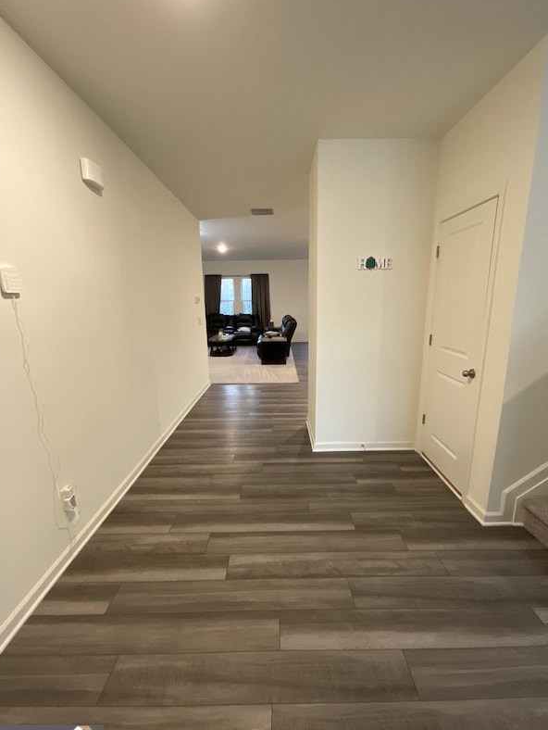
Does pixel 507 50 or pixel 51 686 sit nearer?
pixel 51 686

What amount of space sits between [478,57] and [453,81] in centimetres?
17

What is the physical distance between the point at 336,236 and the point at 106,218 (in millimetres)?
1696

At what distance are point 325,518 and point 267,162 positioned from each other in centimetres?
291

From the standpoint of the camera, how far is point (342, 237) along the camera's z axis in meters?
2.46

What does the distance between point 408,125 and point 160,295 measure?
8.19ft

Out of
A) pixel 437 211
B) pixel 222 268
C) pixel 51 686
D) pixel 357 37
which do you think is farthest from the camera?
pixel 222 268

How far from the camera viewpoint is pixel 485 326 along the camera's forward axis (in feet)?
6.04

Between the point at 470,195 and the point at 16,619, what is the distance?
3353 mm

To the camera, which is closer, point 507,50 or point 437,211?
point 507,50

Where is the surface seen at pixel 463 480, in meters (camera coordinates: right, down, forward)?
(1.34, 0.81, 2.07)

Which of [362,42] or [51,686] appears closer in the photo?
[51,686]

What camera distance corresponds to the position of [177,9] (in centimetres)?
130

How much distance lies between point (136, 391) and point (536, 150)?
294cm

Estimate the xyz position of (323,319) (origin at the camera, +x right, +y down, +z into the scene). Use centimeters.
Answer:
(43, -39, 258)

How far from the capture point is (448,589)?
1.43 meters

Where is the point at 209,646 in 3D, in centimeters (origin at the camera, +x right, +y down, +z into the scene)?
(-26, 116, 123)

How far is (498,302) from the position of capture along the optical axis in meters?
1.73

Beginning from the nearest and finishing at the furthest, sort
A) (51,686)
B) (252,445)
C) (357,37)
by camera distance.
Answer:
1. (51,686)
2. (357,37)
3. (252,445)

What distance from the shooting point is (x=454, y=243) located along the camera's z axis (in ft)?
7.08

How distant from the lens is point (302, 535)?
5.89 ft

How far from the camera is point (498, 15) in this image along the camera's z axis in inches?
51.1

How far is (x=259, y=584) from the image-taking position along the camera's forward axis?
4.90 ft
